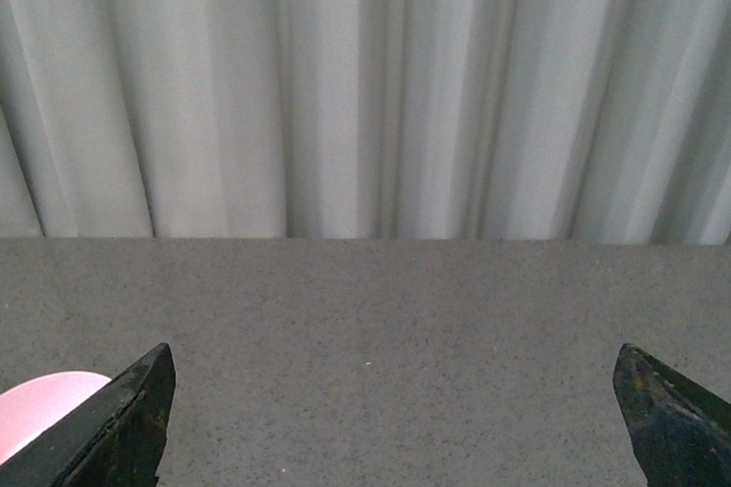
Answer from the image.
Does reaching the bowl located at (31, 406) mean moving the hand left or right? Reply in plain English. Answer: To reach the bowl located at (31, 406), the hand has to go left.
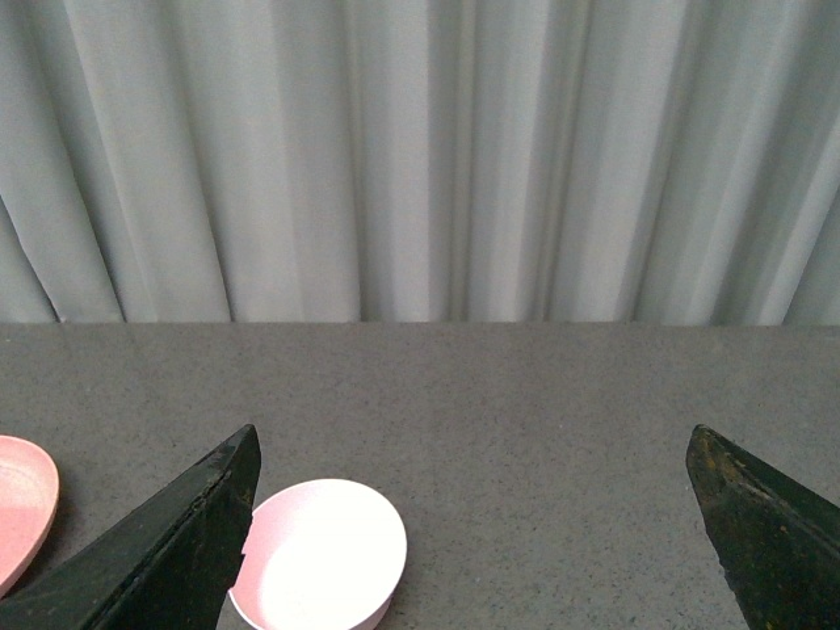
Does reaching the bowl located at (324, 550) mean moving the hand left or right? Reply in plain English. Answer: To reach the bowl located at (324, 550), the hand has to go left.
